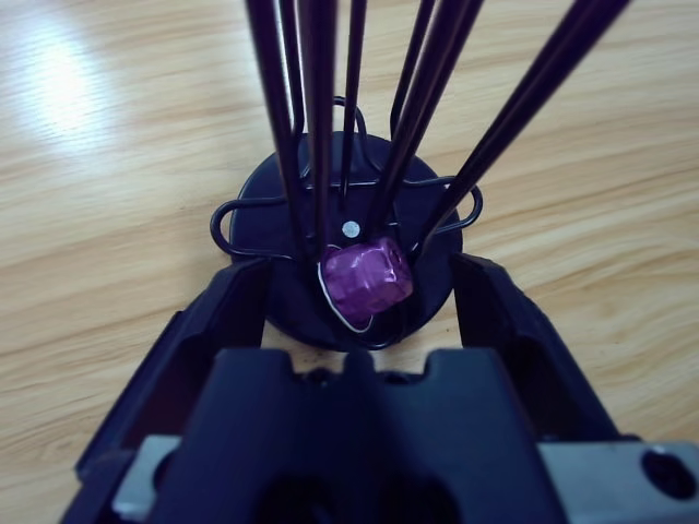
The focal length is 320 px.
The real-world width of the purple capsule is close to 31 millimeters.
The purple capsule appears at a camera distance of 114 millimeters.
